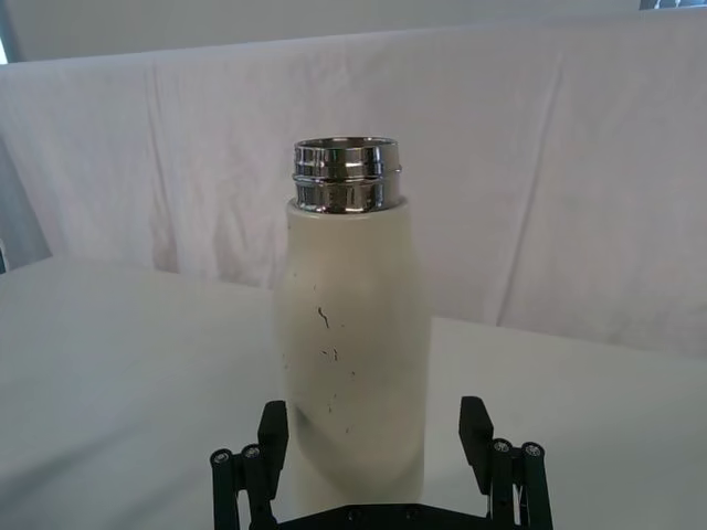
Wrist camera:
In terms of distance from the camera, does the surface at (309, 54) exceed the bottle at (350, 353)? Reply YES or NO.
YES
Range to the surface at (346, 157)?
approximately 140 mm
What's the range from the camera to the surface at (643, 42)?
approximately 389 mm
